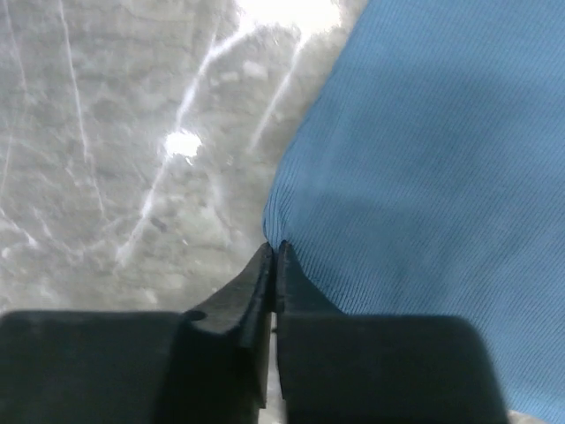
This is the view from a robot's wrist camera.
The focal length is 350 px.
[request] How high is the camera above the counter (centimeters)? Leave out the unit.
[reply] 13.3
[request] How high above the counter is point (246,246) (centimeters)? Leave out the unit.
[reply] 0.0
